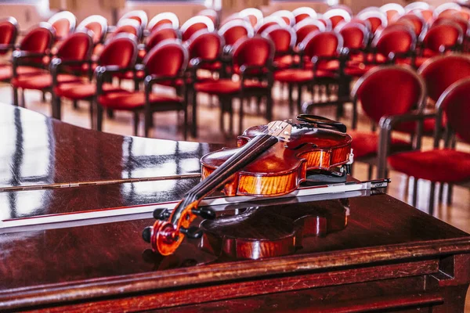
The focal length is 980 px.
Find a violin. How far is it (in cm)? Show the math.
Pixel: (254, 170)
Edge pixels: (142, 235), (342, 124)
Size in the image = √((342 − 142)² + (235 − 124)²) = 229 px
Actual size ≈ 46.7 cm
Depth = focal length × actual size ÷ size in the image = 980 × 46.7 ÷ 229 = 199.9 cm
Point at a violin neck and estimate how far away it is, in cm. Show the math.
Pixel: (227, 170)
Edge pixels: (171, 221), (272, 135)
Size in the image = √((272 − 171)² + (221 − 135)²) = 133 px
Actual size ≈ 26.2 cm
Depth = focal length × actual size ÷ size in the image = 980 × 26.2 ÷ 133 = 193.1 cm
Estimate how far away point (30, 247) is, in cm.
187.6
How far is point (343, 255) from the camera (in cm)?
187.0
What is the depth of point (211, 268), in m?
1.824
